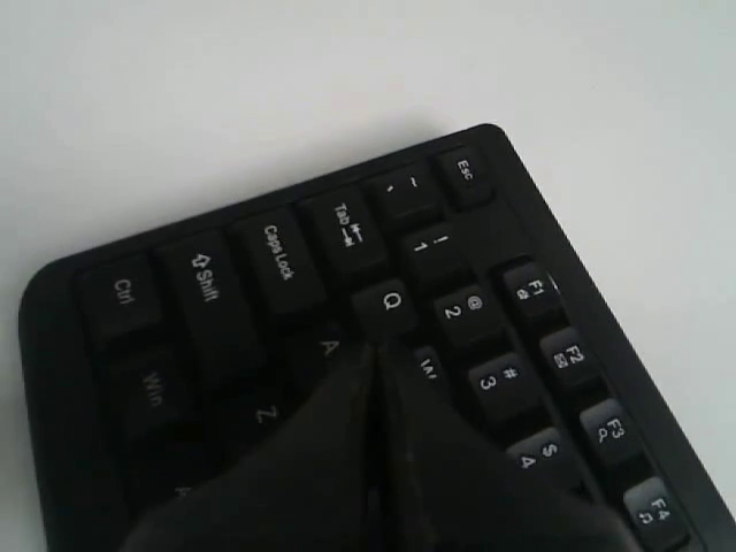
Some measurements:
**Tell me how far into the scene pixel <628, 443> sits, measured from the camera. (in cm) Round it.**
It's about 14 cm away.

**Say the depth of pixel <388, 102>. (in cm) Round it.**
19 cm from the camera.

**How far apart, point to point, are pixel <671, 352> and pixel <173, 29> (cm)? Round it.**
I'd say 19 cm.

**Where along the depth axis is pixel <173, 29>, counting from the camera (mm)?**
Maybe 193 mm.

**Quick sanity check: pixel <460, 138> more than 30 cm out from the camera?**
Nope.

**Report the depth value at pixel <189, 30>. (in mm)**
Around 194 mm.

